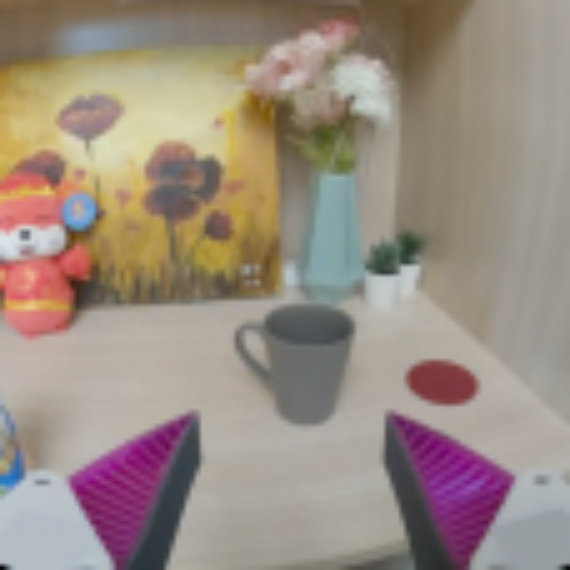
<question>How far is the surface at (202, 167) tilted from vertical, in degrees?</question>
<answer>12</answer>
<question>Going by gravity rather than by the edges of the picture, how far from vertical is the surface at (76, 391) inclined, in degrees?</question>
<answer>90</answer>
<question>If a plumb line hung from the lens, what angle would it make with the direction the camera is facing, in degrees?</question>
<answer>66</answer>
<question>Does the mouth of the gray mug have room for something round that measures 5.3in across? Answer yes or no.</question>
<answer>No</answer>
